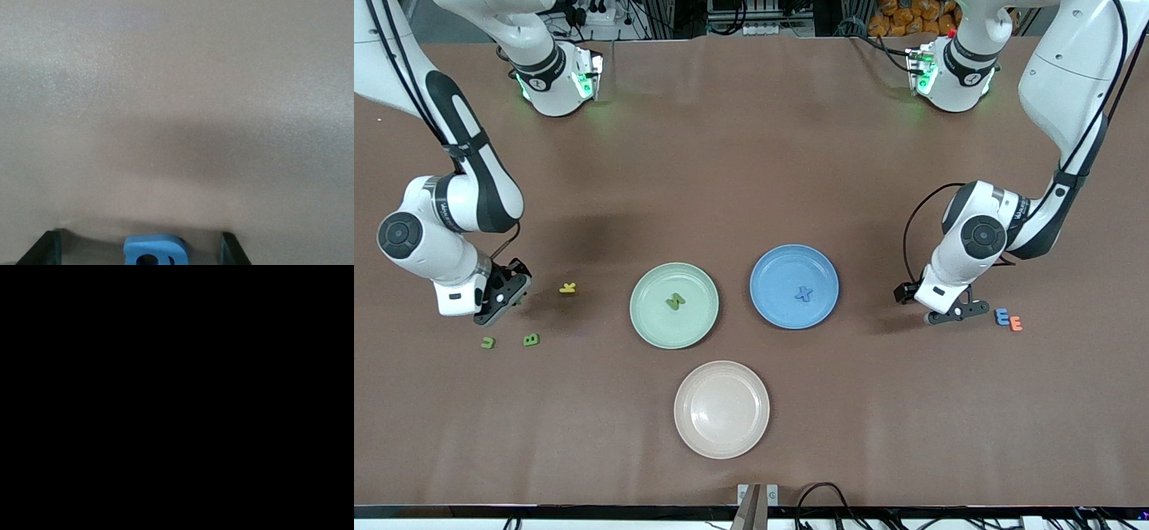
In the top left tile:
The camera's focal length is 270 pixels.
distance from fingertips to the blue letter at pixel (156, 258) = 2 cm
